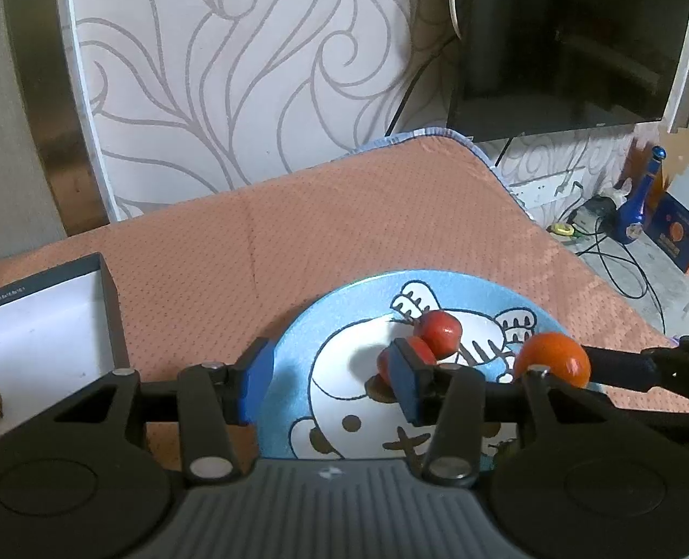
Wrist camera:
what is the distance from camera to the point at column 24, row 306 minus the distance to the point at column 101, row 390
Answer in m. A rough figure will do. Tell me briefly. The gap is 0.15 meters.
In this picture, how far from the camera is the point at column 407, row 426 in m? A rough figure will do. Tell me briefly. I'd say 0.22 meters.
closer to camera: the point at column 627, row 377 or the point at column 302, row 43? Tell me briefly. the point at column 627, row 377
Report the depth value at the point at column 285, row 203. Answer in m. A rough figure will do. Tell me briefly. I'd estimate 0.38 meters.
